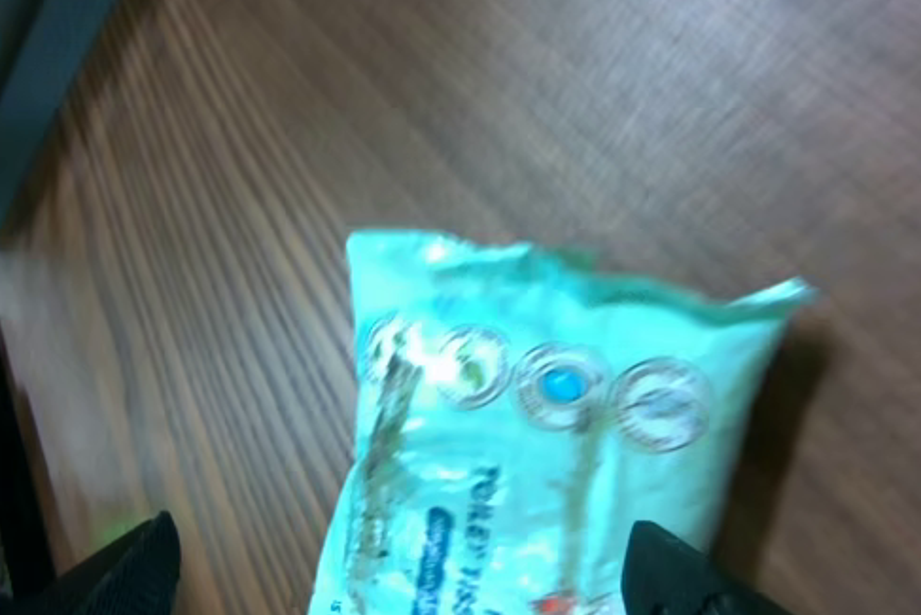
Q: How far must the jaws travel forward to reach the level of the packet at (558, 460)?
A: 0.011 m
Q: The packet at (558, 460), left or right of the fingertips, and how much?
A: 0.026 m to the right
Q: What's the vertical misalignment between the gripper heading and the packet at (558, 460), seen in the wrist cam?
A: 0.009 m up
